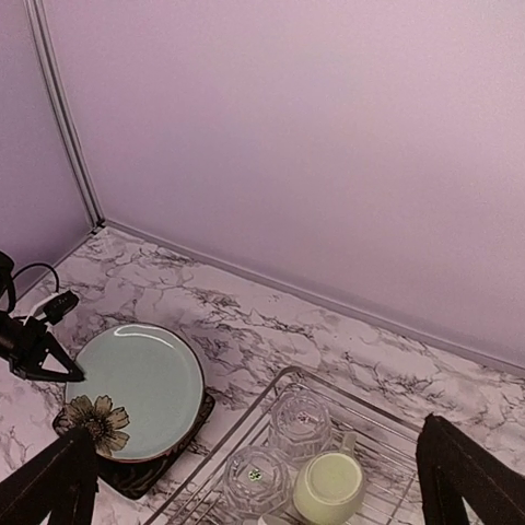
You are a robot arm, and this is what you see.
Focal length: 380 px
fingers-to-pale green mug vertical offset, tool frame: Down 24.7 centimeters.
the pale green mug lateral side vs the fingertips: Right.
